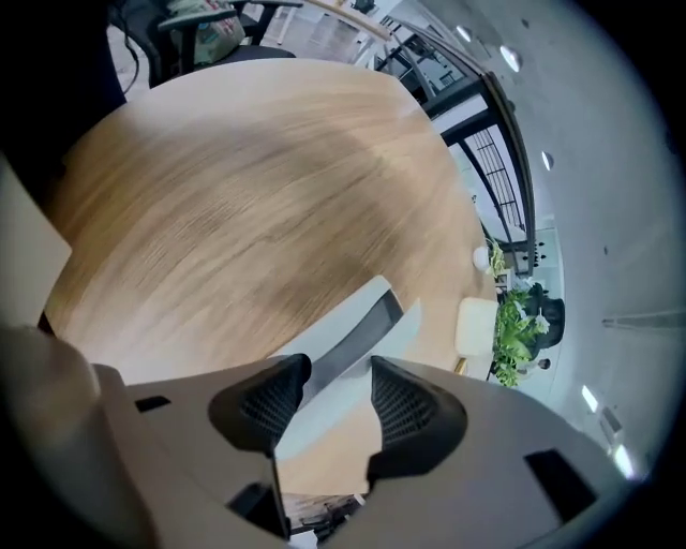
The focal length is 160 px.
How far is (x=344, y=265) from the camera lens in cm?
15.3

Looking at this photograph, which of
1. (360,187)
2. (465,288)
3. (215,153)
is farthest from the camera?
(465,288)

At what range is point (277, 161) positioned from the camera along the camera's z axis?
4.77 inches

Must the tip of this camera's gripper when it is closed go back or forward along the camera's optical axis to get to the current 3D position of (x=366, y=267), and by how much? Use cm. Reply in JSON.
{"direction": "forward", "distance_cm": 5.9}

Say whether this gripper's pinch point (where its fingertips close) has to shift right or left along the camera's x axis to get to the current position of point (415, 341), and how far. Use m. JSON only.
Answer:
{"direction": "right", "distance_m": 0.114}

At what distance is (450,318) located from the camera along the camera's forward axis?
0.874 ft

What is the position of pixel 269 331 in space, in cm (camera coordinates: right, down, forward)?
(-5.3, 4.2, 11.5)

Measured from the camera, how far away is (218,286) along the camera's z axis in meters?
0.10

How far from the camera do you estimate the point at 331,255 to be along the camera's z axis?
146mm

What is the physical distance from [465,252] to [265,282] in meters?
0.42

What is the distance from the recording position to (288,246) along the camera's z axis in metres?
0.13

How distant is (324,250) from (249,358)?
0.11m

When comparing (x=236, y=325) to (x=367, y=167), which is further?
(x=367, y=167)

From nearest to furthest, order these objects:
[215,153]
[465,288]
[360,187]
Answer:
[215,153] → [360,187] → [465,288]

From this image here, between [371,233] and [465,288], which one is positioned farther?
[465,288]

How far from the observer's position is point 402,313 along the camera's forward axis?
7.27 inches

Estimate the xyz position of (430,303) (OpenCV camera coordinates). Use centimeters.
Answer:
(14.0, 4.1, 22.8)

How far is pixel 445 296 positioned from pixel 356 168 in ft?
0.81

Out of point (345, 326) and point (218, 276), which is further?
point (345, 326)

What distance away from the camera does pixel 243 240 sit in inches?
4.26

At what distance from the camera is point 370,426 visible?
0.16m

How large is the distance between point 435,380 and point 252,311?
0.12m

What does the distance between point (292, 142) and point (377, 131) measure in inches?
6.10

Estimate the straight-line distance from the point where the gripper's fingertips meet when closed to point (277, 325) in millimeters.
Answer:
46

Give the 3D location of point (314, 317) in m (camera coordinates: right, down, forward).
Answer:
(-0.021, 0.034, 0.135)

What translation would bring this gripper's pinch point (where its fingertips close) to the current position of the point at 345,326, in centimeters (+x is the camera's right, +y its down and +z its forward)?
(1.3, -0.7, 4.3)

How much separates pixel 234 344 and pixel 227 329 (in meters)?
0.01
